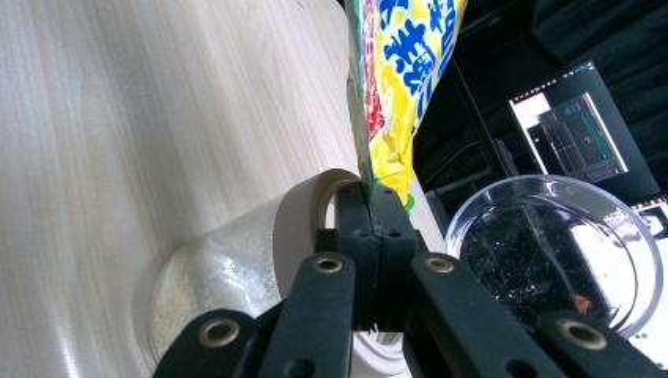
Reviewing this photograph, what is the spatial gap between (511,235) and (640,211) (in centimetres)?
185.3

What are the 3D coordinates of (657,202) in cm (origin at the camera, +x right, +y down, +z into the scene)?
(142.3, 6.0, 149.4)

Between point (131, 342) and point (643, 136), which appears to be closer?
point (131, 342)

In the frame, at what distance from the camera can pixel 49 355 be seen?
0.119 meters

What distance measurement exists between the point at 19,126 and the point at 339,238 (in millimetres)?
148

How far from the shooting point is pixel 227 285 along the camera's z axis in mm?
133

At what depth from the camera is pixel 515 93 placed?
66.17 inches

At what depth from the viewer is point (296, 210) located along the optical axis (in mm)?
119

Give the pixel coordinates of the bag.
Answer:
(402,71)

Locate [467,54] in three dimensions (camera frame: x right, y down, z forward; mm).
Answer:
(832, -838, 2124)

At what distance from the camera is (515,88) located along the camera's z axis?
5.581ft

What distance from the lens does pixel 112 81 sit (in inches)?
7.22

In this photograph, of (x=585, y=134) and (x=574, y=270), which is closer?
(x=574, y=270)

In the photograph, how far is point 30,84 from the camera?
0.491 feet

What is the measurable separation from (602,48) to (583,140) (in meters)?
0.819

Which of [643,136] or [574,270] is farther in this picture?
[643,136]

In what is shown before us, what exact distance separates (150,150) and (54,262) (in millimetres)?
74

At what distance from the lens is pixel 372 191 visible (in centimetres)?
11.1
